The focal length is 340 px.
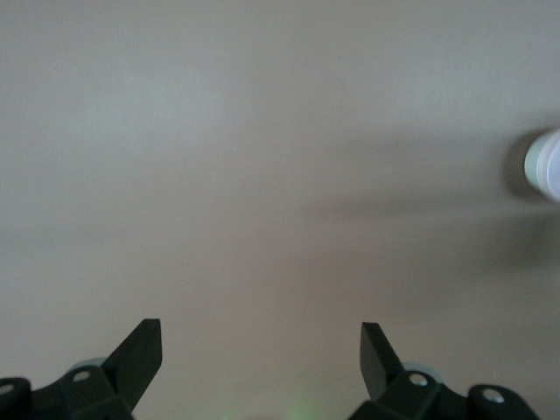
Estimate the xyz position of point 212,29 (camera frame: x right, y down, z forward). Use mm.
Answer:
(-106, -276, 504)

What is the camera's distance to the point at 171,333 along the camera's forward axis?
2.035 ft

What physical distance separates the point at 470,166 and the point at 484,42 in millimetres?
190

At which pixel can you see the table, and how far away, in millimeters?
(260, 345), 629 millimeters

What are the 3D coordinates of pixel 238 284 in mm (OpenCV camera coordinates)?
(-78, 126, 600)

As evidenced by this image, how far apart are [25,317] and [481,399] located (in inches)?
29.18

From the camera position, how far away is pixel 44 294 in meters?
0.598

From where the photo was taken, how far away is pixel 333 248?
58.8 cm

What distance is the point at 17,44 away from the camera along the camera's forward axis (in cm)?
50.3

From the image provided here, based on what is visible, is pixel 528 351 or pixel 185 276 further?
pixel 528 351

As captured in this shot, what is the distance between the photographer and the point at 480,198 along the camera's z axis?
1.879ft

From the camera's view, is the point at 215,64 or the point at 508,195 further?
the point at 508,195

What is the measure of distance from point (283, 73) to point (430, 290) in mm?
452

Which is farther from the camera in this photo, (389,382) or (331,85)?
(331,85)

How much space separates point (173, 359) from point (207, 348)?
6.9cm

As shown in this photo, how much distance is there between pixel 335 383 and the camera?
25.60 inches

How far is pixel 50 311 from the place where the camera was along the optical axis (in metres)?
0.606

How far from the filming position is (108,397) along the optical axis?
92mm
